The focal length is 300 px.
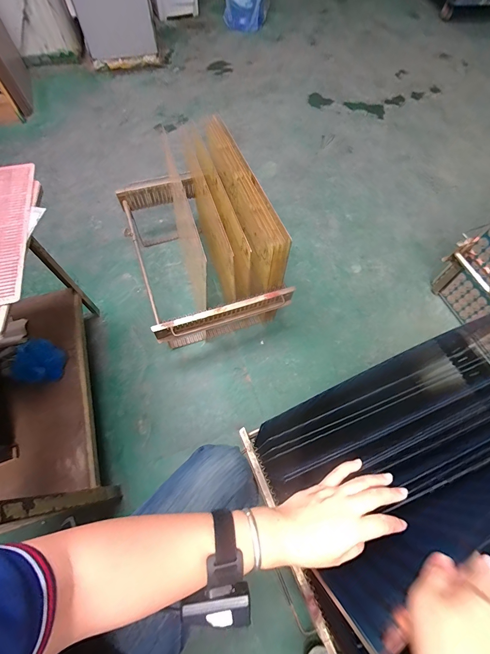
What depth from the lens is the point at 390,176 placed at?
54.46 inches

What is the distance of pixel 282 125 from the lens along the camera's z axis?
1.479 m

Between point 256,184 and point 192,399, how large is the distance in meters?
0.637

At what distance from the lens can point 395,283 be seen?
43.62 inches

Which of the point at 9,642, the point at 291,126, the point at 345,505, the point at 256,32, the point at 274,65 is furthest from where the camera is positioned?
the point at 256,32

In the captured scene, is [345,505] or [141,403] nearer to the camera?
[345,505]

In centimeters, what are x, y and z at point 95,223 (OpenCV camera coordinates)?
(-59.0, -40.7, 117.3)

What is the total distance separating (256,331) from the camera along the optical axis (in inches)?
40.11

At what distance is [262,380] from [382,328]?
0.463 metres

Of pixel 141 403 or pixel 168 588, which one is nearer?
pixel 168 588

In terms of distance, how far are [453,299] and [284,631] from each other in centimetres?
107.8

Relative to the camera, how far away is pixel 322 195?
1.309 m

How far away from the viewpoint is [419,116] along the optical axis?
62.94 inches

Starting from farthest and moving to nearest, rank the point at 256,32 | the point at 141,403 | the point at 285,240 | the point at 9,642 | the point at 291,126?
the point at 256,32, the point at 291,126, the point at 141,403, the point at 285,240, the point at 9,642

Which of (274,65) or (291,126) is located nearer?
(291,126)

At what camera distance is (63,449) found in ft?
2.286

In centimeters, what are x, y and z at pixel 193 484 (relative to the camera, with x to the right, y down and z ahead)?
(-7.3, 22.4, 42.3)

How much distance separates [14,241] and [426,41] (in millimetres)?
2702

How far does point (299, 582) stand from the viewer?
0.547m

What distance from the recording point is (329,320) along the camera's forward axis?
1054mm

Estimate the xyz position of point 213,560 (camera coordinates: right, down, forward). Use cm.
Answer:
(-3.0, 22.5, 28.7)

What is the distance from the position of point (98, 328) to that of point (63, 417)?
0.348m

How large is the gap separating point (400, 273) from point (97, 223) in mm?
1193
